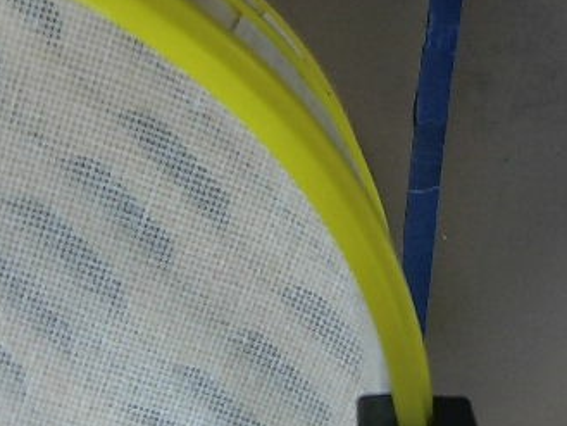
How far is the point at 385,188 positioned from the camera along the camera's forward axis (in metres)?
0.253

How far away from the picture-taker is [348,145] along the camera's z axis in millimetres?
150

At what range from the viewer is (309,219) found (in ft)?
0.513

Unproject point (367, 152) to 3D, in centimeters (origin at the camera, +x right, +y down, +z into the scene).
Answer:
(2.6, -1.9, 24.9)

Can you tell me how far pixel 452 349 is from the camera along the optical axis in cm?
27.0

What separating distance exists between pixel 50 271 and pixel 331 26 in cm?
11.4

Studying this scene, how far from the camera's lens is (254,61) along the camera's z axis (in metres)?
0.125

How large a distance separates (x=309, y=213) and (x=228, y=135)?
0.022m

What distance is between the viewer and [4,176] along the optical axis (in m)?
0.162

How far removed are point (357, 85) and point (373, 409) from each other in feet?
0.389

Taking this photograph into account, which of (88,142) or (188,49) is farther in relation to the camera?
(88,142)

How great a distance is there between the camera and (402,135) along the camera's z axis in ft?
0.810

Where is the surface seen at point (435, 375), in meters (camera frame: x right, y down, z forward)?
(0.052, 0.055, 0.273)

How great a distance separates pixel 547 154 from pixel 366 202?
0.431ft

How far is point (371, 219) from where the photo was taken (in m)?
0.135

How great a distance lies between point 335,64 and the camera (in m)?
0.241

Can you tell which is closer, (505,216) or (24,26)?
(24,26)

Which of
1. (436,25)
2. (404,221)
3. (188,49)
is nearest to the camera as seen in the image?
(188,49)

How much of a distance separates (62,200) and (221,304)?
38 mm

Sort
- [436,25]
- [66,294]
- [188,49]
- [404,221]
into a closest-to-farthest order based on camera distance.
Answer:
[188,49] → [66,294] → [436,25] → [404,221]

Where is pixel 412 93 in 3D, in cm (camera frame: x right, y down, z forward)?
(4.0, -3.7, 24.2)

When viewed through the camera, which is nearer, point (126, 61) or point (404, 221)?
point (126, 61)

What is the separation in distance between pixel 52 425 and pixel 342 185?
92 millimetres
